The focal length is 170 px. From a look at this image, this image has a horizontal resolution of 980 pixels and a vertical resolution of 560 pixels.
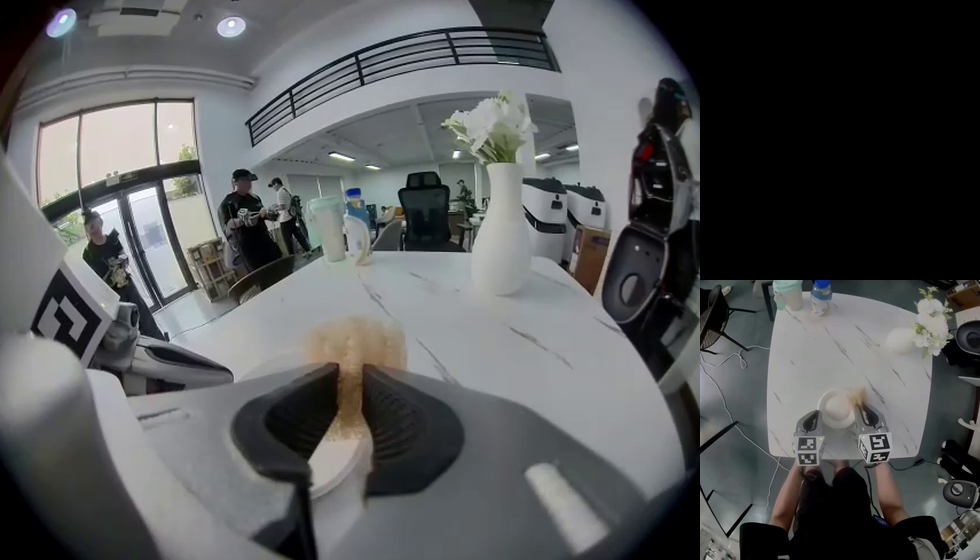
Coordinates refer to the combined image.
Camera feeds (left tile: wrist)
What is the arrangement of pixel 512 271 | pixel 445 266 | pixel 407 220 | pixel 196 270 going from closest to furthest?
pixel 512 271 < pixel 445 266 < pixel 407 220 < pixel 196 270

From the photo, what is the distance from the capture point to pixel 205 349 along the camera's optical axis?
227 millimetres

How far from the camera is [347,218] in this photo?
0.41 metres

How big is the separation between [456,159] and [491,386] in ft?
20.99

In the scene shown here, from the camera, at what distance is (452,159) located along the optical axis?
4198 mm

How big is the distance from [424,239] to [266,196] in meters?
3.78

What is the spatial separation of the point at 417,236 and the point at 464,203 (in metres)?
4.58

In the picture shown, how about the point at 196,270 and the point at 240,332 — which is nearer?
the point at 240,332

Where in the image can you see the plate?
(337, 464)

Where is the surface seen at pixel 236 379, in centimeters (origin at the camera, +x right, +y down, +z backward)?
(-13.9, 12.2, -17.2)

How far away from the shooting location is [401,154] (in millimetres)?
4413

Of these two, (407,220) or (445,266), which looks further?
(407,220)

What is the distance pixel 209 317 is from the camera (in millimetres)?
1873

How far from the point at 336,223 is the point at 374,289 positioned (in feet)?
0.82

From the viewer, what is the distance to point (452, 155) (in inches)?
163.04

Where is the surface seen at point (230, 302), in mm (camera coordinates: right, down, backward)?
(-1721, 318, -2199)

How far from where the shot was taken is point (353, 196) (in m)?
0.40

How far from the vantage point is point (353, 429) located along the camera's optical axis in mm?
97
